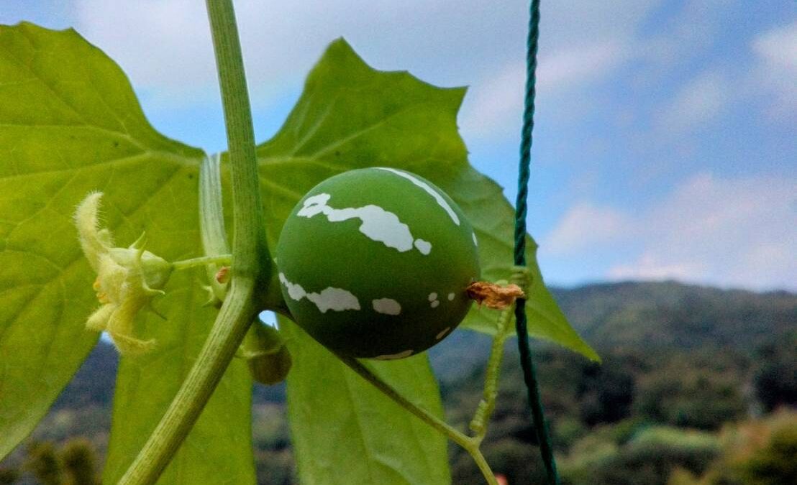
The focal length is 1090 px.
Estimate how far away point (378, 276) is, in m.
0.11
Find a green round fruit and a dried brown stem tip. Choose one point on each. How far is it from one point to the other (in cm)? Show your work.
Green round fruit: at (377, 263), depth ≈ 10.7 cm
Dried brown stem tip: at (494, 294), depth ≈ 11.1 cm
Offset in the image plane ≈ 1.2 cm
Depth offset = 11.1 − 10.7 = 0.4 cm
Straight-line distance = √(offset in the image plane² + depth offset²) = √(1.2² + 0.4²) = 1.3 cm
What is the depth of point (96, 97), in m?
0.14
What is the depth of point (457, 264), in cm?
11.0
